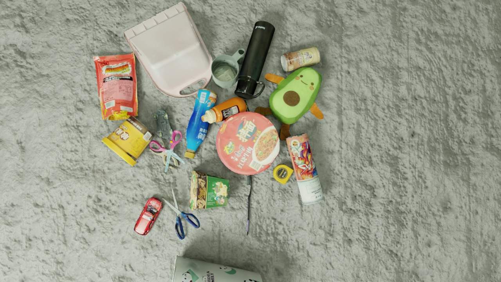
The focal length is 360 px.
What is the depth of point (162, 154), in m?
1.10
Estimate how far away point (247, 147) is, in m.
1.08
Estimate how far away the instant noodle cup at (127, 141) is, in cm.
108.1
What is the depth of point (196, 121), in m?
1.09
